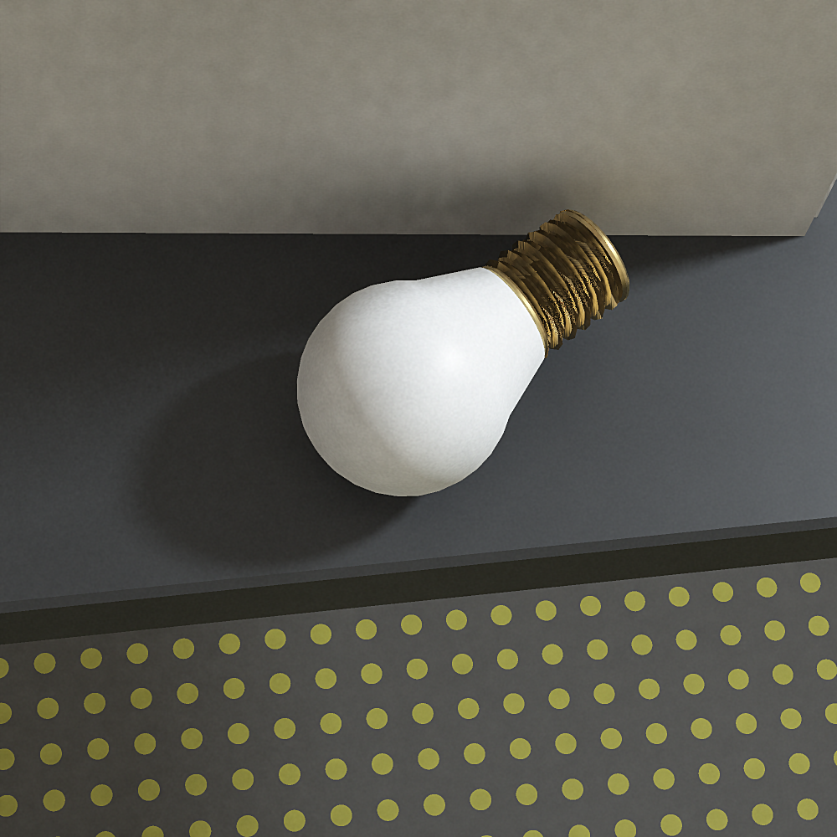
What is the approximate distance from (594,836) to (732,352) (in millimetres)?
873

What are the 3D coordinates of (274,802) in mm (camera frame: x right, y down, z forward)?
(-87, 232, 1363)

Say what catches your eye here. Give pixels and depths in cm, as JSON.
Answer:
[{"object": "bulb", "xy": [449, 356], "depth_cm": 48.2}]

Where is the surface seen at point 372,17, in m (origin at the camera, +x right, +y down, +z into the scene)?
(-0.009, -0.080, 0.449)

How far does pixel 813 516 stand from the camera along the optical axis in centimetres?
52.4

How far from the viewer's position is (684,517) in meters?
0.522

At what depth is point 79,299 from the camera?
1.746ft

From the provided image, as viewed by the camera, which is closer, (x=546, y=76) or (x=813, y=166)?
(x=546, y=76)

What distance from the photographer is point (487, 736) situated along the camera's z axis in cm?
138.5

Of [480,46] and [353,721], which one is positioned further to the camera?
[353,721]

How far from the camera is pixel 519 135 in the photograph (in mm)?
497

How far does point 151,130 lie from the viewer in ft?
1.612

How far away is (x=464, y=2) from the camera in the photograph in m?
0.444

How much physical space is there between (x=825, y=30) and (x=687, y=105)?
0.129 feet

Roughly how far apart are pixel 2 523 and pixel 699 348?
0.553ft

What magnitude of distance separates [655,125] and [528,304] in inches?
1.89

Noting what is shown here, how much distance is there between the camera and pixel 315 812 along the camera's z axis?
1362 mm

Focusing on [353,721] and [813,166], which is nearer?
[813,166]
